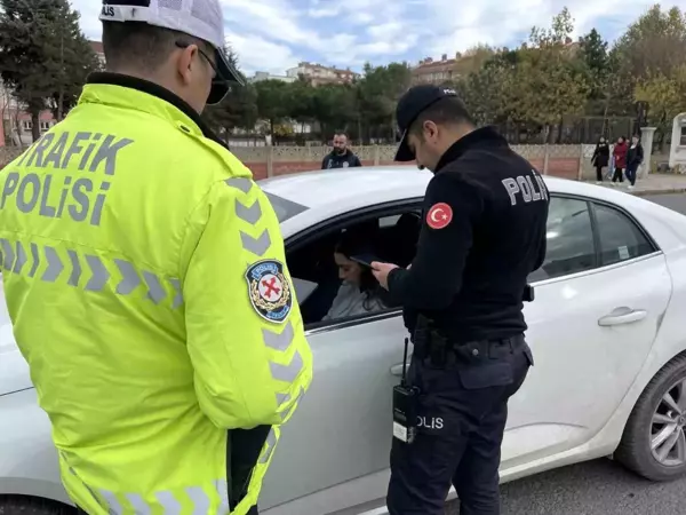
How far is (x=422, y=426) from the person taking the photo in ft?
6.27

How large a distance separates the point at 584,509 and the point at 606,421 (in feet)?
1.38

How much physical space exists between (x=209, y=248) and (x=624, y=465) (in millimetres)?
2672

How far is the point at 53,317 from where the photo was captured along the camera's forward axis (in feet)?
3.62

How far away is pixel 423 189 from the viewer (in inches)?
95.0

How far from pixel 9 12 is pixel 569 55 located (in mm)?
31875

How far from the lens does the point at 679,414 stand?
293 centimetres

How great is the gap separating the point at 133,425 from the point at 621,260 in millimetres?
2238

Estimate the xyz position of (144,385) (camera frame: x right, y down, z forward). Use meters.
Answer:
(-0.35, 0.23, 1.11)

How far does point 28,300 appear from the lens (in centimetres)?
114

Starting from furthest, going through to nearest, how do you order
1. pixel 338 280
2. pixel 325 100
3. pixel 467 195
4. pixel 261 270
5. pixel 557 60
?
pixel 325 100
pixel 557 60
pixel 338 280
pixel 467 195
pixel 261 270

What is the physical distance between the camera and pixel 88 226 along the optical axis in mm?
1044

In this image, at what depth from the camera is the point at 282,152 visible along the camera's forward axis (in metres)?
20.2

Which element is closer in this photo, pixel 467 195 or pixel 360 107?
pixel 467 195

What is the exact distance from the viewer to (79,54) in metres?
25.9

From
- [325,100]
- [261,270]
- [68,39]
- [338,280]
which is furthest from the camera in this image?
[325,100]

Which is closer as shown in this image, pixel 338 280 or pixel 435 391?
pixel 435 391

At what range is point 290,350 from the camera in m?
1.10

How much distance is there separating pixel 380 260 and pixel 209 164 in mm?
1338

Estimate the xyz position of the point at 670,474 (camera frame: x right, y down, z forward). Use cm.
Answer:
(155, 103, 294)

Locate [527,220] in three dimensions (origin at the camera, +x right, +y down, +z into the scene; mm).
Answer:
(538, -108, 1809)

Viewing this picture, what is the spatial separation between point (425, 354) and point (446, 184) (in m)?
0.54

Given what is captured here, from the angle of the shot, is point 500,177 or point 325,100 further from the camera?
point 325,100
